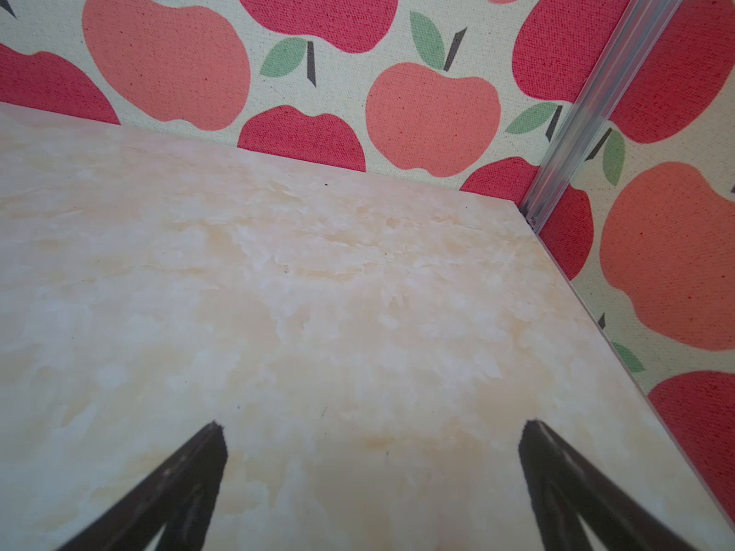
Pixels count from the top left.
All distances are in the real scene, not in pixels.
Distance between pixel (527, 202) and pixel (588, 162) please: It's about 9.5cm.
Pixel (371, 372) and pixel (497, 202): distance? Straight line: 34.9cm.
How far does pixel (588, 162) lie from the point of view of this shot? The depth is 44.2cm.
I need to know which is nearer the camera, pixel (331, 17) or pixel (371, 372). That would be pixel (371, 372).
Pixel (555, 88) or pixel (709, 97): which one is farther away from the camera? My answer is pixel (555, 88).
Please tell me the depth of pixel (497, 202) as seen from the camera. About 45.5cm from the camera.
